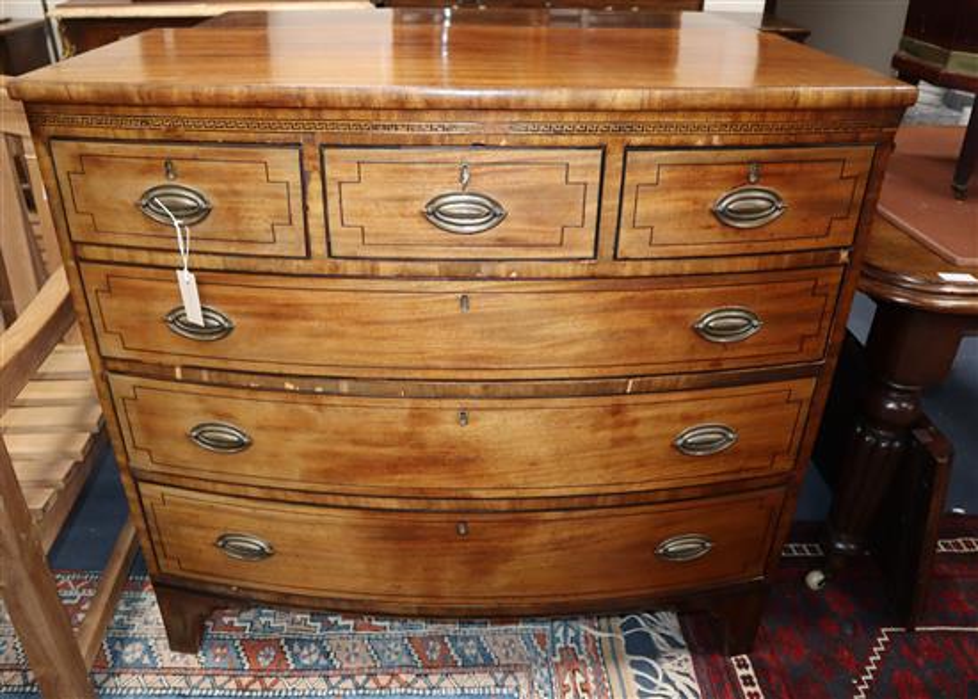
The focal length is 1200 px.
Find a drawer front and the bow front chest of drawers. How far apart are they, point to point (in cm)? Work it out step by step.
Drawer front: at (466, 324), depth ≈ 149.6 cm
Bow front chest of drawers: at (461, 303), depth ≈ 148.0 cm
Offset across the image ≈ 2.7 cm
Depth offset = 149.6 − 148.0 = 1.6 cm
Distance = √(offset across the image² + depth offset²) = √(2.7² + 1.6²) = 3.1 cm
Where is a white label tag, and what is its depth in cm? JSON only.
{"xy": [191, 296], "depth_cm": 147.3}
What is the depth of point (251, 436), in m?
1.602
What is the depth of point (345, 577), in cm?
173.1
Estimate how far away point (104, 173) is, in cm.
142.8
